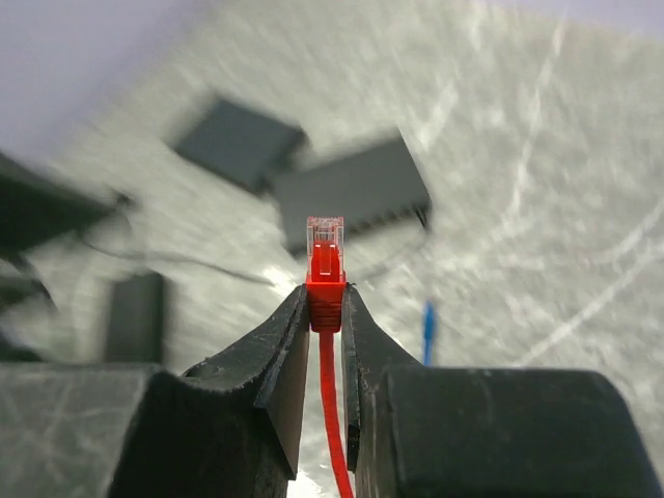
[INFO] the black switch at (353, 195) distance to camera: 17 inches
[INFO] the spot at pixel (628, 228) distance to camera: 15 inches
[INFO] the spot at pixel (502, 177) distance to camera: 17 inches
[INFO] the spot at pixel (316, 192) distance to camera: 18 inches
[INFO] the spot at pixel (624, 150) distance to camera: 17 inches
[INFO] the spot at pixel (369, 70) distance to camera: 22 inches
